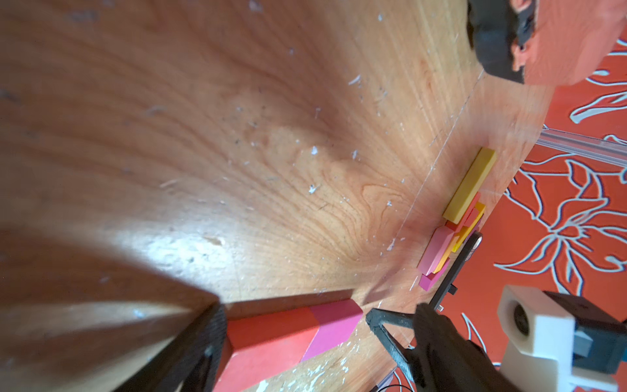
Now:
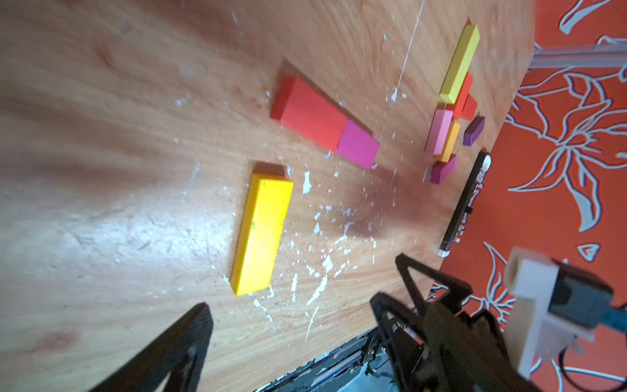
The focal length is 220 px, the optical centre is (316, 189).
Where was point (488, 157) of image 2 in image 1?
[479, 238]
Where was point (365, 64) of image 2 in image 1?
[358, 240]
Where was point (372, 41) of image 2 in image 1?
[371, 216]
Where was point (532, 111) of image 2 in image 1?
[529, 190]
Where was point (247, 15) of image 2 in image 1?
[166, 298]
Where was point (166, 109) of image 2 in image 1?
out of view
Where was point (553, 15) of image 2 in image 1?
[567, 106]
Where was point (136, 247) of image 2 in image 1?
out of view
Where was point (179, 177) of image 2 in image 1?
out of view
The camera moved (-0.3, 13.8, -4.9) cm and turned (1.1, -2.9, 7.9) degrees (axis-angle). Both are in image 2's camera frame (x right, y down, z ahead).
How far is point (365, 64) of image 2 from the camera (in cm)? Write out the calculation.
Same point in image 1: (358, 240)
Lens distortion: small, but non-square pixels can throw off triangulation
Estimated depth ~ 20.0 cm
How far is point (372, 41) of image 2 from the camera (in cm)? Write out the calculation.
Same point in image 1: (371, 216)
Lens distortion: small, but non-square pixels can throw off triangulation
Estimated depth ~ 19.7 cm
